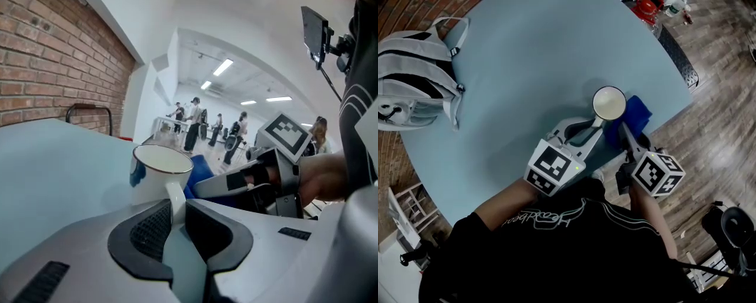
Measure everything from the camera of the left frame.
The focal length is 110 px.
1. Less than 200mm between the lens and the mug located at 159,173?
Yep
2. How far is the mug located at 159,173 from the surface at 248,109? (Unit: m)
~6.386m
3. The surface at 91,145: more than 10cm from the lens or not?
Yep
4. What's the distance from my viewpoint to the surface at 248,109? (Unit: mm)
~5183mm
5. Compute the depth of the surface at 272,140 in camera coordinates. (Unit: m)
~0.121m
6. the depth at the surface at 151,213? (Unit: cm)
~7.5cm
